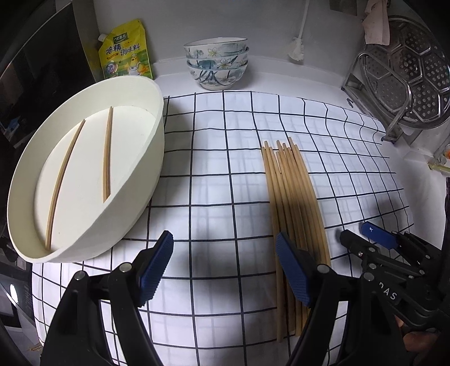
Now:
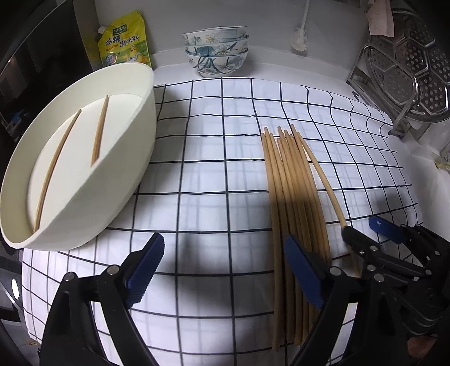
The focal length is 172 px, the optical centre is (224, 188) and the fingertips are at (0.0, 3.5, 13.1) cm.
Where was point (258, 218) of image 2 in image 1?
[261, 226]
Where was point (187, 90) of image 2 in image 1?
[190, 103]
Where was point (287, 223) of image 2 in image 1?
[286, 230]
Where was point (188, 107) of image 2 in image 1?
[192, 121]
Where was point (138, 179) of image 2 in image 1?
[151, 193]
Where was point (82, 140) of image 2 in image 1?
[90, 151]
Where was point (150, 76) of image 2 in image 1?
[158, 91]
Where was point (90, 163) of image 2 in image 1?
[101, 176]
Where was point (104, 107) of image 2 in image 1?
[109, 118]
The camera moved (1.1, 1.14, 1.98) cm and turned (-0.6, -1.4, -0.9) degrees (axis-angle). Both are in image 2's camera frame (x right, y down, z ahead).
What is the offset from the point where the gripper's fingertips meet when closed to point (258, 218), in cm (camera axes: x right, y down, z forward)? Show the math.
In image 1: (261, 226)
Lens distortion: small
With the camera's turn undone = (261, 226) rotated by (0.6, 1.4, 0.9) degrees = (265, 225)
Parallax in x = 265 − 258 = 7 px, too small to triangulate
Estimated depth ≈ 16.0 cm
Right of the camera = (x − centre x) × depth ÷ focal length = (258 − 224) × 16.0 ÷ 172 = 3.2 cm
Down from the camera = (y − centre y) × depth ÷ focal length = (218 − 188) × 16.0 ÷ 172 = 2.8 cm
From the fingertips = (right, down, depth) − fingertips = (3.2, 2.8, 16.0) − (0.0, 3.5, 13.1) = (3.2, -0.7, 2.9) cm
If I closed now, would that point be between the fingertips? no
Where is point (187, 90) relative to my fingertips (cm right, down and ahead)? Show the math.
In image 1: (190, 103)
Lens distortion: too large to triangulate
Estimated depth ≈ 23.8 cm
Right of the camera ≈ -6.0 cm
Down from the camera ≈ -15.7 cm
From the fingertips = (right, down, depth) − fingertips = (-6.0, -15.7, 23.8) − (0.0, 3.5, 13.1) = (-6.0, -19.2, 10.7) cm
If I closed now, would that point be between the fingertips? no
